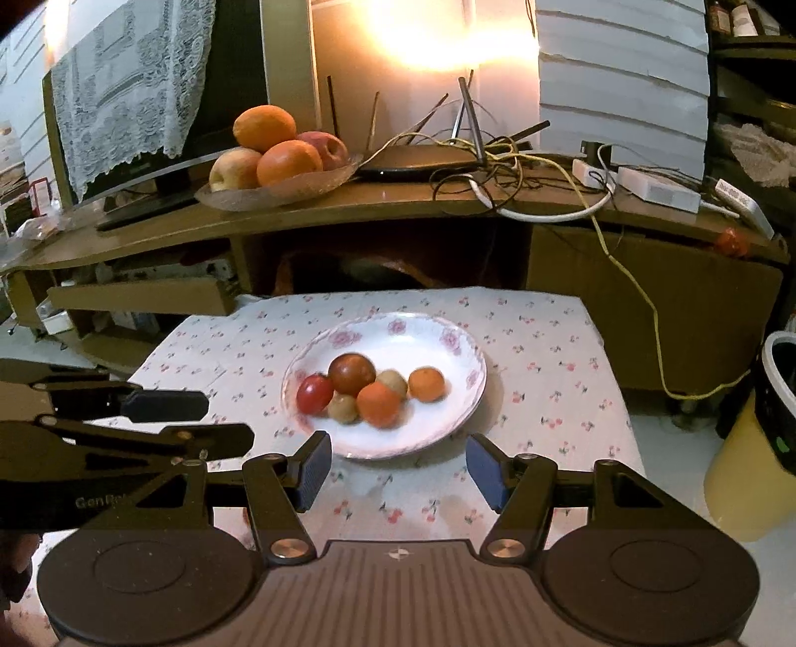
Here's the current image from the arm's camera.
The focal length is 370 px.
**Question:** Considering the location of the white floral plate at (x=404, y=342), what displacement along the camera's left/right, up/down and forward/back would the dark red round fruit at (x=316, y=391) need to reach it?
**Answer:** Right 7.5cm / up 4.3cm / forward 7.7cm.

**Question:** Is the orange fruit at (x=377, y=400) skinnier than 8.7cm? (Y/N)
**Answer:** Y.

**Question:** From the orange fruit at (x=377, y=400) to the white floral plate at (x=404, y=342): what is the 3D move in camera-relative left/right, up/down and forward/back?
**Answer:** Right 2.3cm / up 4.9cm / forward 8.8cm.

